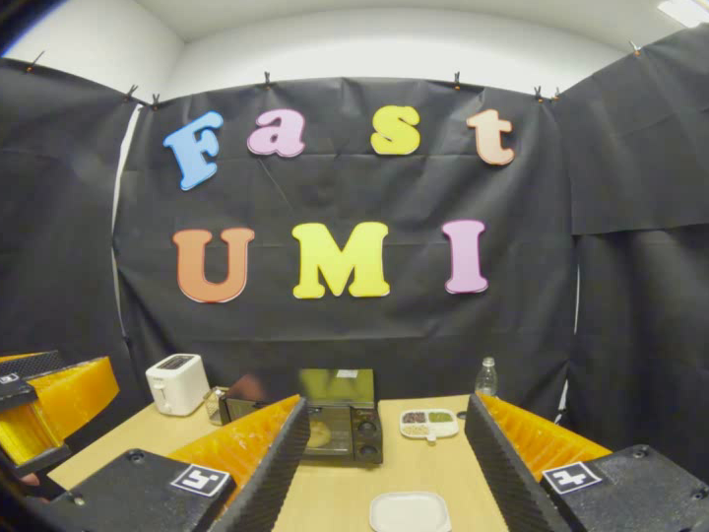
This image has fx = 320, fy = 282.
Compute the depth of the oven at 331,425 in camera coordinates. Answer: 55.5 cm.
Next, the distance between the divided snack tray at 428,425 and the oven at 331,425. Answer: 29.7 cm.
Distance of the divided snack tray at 428,425 from the lens? Answer: 70.0 cm.
